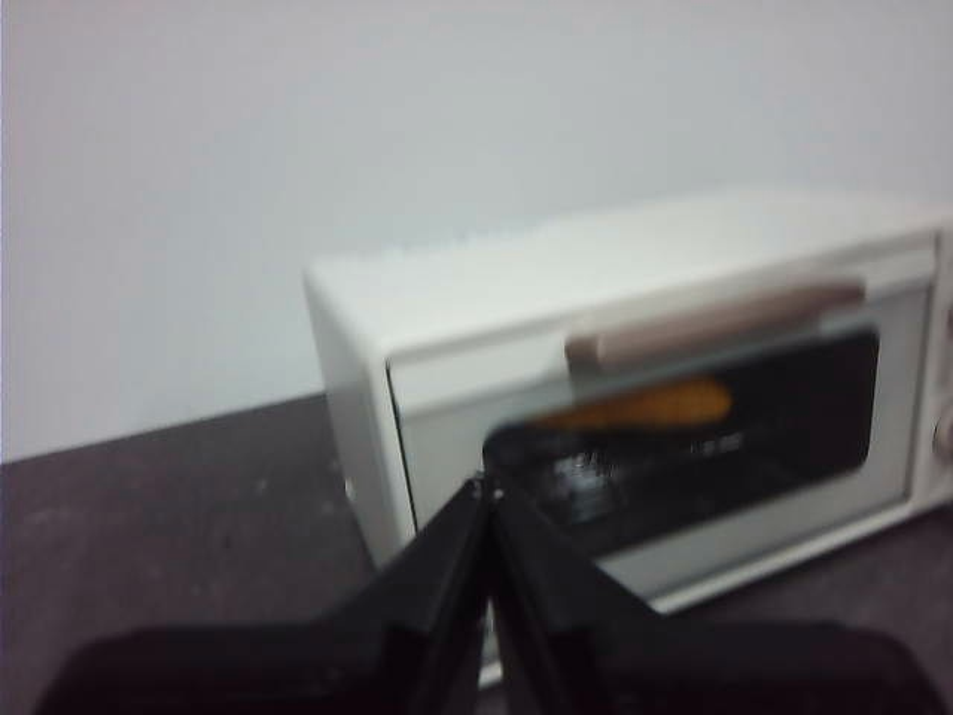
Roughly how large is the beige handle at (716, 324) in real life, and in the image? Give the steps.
Real size ~ 13.5 cm
Edge pixels: (567, 360), (863, 290)
Size in pixels = sqrt((863 - 567)**2 + (360 - 290)**2) = 304 px
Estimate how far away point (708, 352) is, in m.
0.307
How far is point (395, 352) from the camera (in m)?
0.256
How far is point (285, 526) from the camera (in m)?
0.521
